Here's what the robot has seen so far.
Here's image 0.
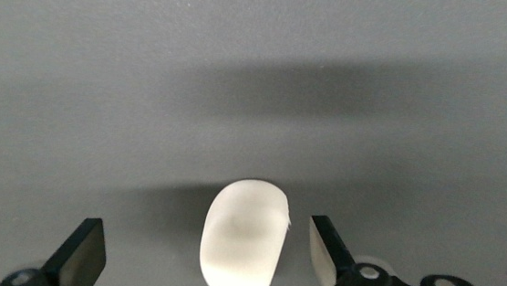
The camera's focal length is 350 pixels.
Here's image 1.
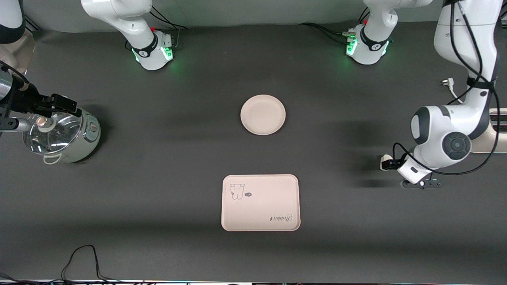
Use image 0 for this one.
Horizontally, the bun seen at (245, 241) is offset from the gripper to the right.
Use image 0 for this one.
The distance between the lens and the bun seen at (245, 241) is 184 millimetres.
